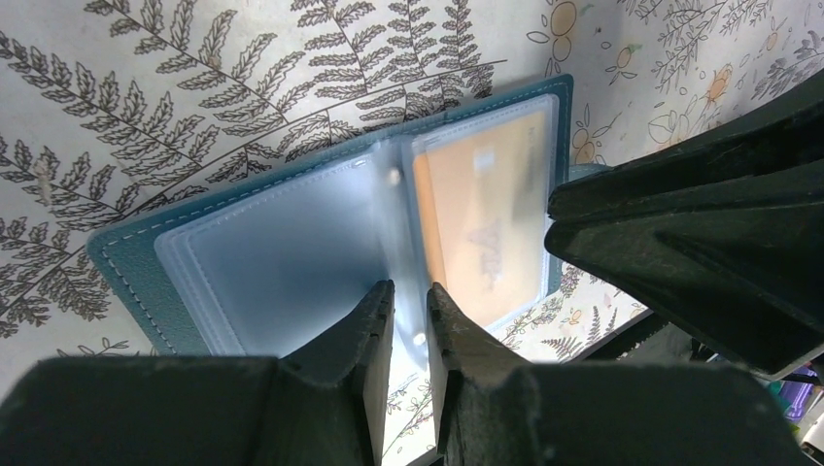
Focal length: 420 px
Relative to the tan-gold credit card at 482,179, is the small blue card holder at 124,247 on the left or the right in the image?
Options: left | right
Answer: left
Advancing 40 millimeters: do the gripper fingertips pass the tan-gold credit card at 482,179?
Options: Yes | No
Answer: Yes
